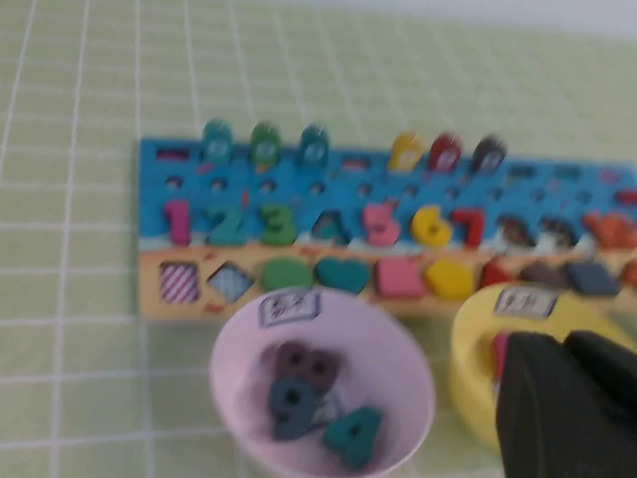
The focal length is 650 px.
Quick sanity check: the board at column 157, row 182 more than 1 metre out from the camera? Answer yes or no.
No

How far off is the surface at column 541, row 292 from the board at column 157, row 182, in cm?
28.8 centimetres

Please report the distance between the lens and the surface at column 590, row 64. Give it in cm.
80.1 centimetres

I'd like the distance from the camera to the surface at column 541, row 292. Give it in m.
0.429 metres

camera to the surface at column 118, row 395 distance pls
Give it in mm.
377 millimetres

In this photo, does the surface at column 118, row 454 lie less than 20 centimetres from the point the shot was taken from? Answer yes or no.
No

